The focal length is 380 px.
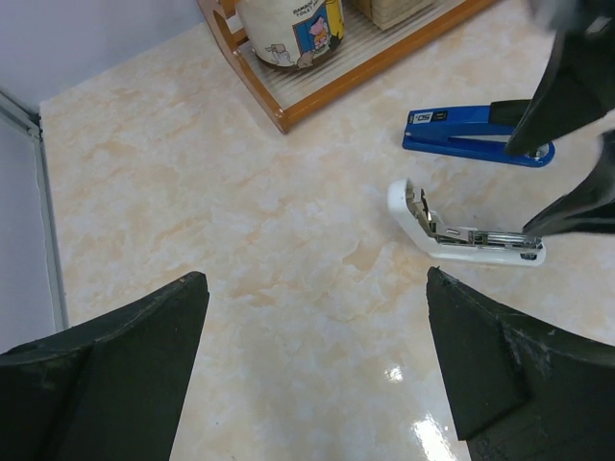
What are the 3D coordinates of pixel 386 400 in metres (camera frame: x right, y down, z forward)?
(0.066, 0.149, 0.329)

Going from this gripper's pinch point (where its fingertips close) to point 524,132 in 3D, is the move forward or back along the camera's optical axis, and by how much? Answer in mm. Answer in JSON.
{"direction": "forward", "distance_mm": 115}

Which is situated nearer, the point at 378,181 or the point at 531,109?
the point at 531,109

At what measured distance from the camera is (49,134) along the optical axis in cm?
54.8

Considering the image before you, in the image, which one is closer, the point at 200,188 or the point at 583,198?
the point at 583,198

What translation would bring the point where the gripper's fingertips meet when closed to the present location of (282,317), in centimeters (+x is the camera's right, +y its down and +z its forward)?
(-3.1, 6.7, 22.6)

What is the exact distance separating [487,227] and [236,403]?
0.297 meters

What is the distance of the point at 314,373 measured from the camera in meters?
0.349

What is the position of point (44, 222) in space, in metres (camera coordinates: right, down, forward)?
(-0.365, -0.012, 0.506)

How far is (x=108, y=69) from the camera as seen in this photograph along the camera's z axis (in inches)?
22.91

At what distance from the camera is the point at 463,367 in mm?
108

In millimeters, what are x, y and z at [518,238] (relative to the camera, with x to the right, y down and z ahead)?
(185, 7, 335)

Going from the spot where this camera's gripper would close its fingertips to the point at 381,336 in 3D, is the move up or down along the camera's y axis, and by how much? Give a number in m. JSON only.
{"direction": "down", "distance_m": 0.080}

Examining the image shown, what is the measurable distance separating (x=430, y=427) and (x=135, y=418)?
0.290m

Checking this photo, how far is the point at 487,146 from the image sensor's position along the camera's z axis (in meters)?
0.393

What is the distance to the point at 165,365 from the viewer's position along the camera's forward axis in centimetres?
11.0

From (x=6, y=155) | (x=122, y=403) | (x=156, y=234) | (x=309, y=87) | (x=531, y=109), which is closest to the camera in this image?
(x=122, y=403)

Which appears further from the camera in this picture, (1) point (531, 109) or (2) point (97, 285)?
(2) point (97, 285)

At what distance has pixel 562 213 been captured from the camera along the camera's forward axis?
0.221 meters

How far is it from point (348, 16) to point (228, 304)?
0.418 meters

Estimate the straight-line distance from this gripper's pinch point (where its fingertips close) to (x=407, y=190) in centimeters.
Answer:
16.4

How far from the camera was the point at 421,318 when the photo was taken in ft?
1.149

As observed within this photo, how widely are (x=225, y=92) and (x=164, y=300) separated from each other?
18.09 inches

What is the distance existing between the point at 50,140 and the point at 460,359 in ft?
2.072

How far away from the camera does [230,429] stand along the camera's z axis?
0.344m

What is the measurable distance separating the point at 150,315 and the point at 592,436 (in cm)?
9.8

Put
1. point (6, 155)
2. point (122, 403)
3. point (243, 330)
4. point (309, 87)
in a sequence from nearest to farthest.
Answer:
point (122, 403)
point (243, 330)
point (309, 87)
point (6, 155)
